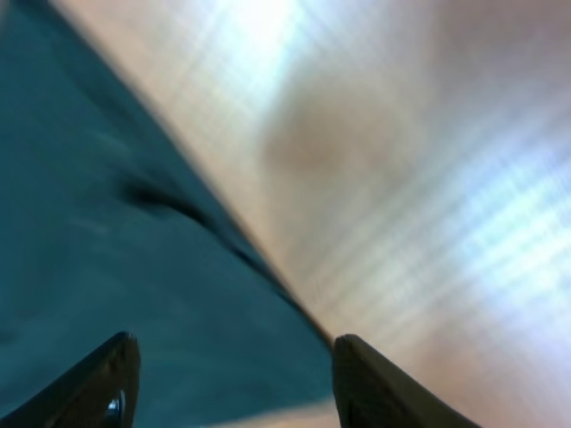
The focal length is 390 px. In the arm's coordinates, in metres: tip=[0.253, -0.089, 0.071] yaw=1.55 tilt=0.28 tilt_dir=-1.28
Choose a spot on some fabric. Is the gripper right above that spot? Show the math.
Fabric: pixel (60, 241)
Going straight down, the gripper lands at: (287, 203)
Offset right in the picture ≈ -0.124 m
Offset up in the picture ≈ -0.044 m
Picture right, in the arm's axes = (cos(yaw), sin(yaw)) = (cos(1.55), sin(1.55)) = (0.021, 1.000)
Picture up, in the arm's axes = (-sin(yaw), cos(yaw)) = (-1.000, 0.021)
Move = offset right × picture right + offset up × picture up = -0.124 × (0.021, 1.000) + (-0.044) × (-1.000, 0.021) = (0.041, -0.125) m
Goal = tip + move = (0.253, -0.089) + (0.041, -0.125) = (0.294, -0.214) m
Distance to move = √(0.041² + (-0.125)²) = 0.132 m
Lined up (within 0.02 m)? 0.132 ≥ 0.02, so no
